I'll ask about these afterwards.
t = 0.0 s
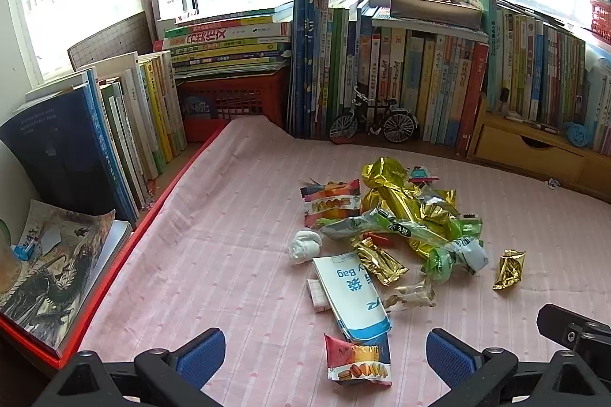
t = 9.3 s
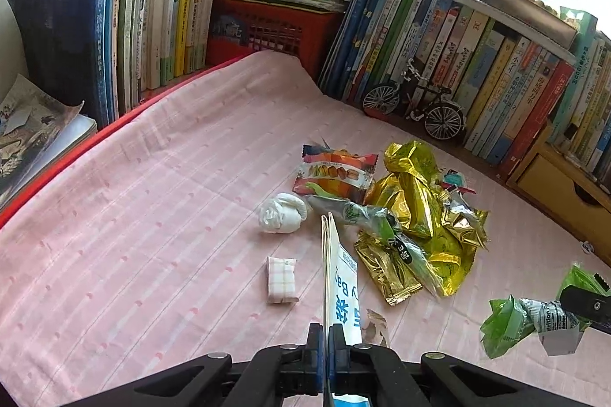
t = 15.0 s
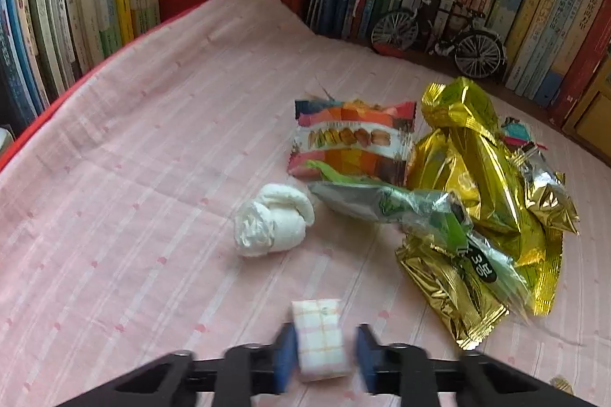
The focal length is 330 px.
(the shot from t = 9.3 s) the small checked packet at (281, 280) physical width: 2.3cm.
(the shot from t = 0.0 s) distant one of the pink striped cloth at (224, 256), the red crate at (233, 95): The red crate.
